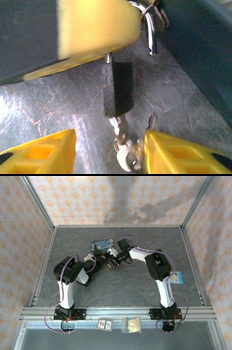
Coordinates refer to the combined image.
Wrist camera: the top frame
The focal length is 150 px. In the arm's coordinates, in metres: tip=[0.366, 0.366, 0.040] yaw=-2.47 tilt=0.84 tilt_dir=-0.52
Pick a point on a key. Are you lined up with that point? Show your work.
Key: pixel (120, 129)
Where the gripper would land if lowered vertically: (113, 136)
Offset right in the image ≈ 0.006 m
Offset up in the image ≈ 0.004 m
Image right, in the arm's axes = (cos(yaw), sin(yaw)) = (cos(-2.47), sin(-2.47)) = (-0.783, -0.622)
Image up, in the arm's axes = (-sin(yaw), cos(yaw)) = (0.622, -0.783)
Move = offset right × image right + offset up × image up = 0.006 × (-0.783, -0.622) + 0.004 × (0.622, -0.783) = (-0.002, -0.007) m
Target = tip + move = (0.366, 0.366) + (-0.002, -0.007) = (0.364, 0.359) m
Length of the move = √((-0.002)² + (-0.007)²) = 0.007 m
Lined up (within 0.02 m)? 0.007 < 0.02, so yes
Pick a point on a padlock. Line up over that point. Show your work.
Padlock: pixel (118, 87)
Where the gripper would land if lowered vertically: (113, 136)
Offset right in the image ≈ 0.013 m
Offset up in the image ≈ 0.026 m
Image right, in the arm's axes = (cos(yaw), sin(yaw)) = (cos(-2.47), sin(-2.47)) = (-0.783, -0.622)
Image up, in the arm's axes = (-sin(yaw), cos(yaw)) = (0.622, -0.783)
Move = offset right × image right + offset up × image up = 0.013 × (-0.783, -0.622) + 0.026 × (0.622, -0.783) = (0.006, -0.028) m
Target = tip + move = (0.366, 0.366) + (0.006, -0.028) = (0.372, 0.338) m
Length of the move = √(0.006² + (-0.028)²) = 0.029 m
Lined up before moving (within 0.02 m)? 0.029 ≥ 0.02, so no
